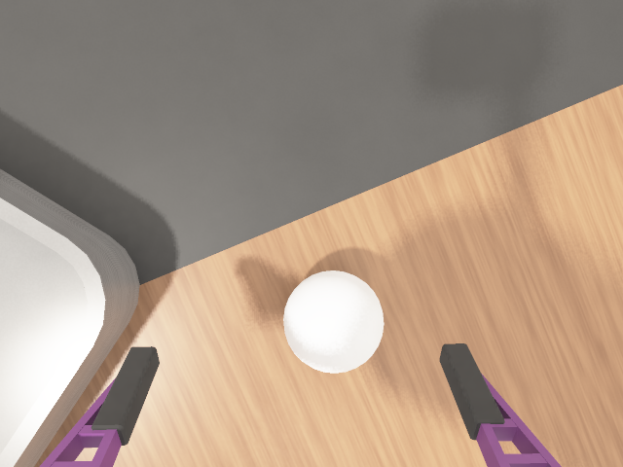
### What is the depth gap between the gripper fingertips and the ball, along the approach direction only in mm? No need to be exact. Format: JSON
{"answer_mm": 22}

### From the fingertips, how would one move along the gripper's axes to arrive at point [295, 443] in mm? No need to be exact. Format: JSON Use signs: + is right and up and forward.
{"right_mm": -3, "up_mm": -81, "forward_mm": 27}

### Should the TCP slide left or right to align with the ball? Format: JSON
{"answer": "right"}

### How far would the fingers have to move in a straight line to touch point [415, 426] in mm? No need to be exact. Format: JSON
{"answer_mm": 101}

